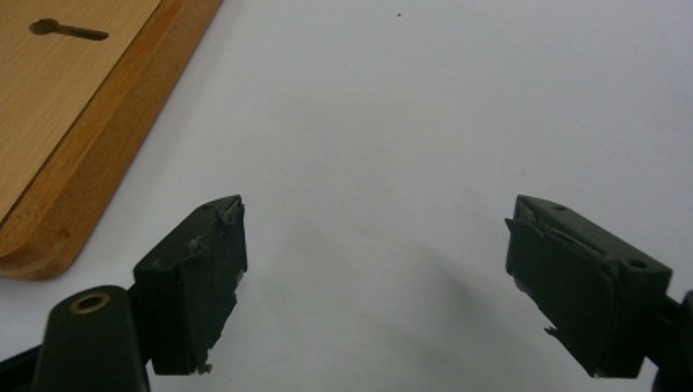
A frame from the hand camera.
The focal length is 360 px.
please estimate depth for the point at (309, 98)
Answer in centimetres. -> about 14.8 centimetres
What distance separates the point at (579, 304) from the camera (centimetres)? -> about 6.8 centimetres
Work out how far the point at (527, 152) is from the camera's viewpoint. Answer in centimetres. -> about 14.3 centimetres
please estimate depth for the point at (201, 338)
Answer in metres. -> about 0.069 metres
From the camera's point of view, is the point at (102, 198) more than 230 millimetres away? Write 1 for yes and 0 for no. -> 0
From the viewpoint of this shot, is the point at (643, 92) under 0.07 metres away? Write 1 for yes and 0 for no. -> 0
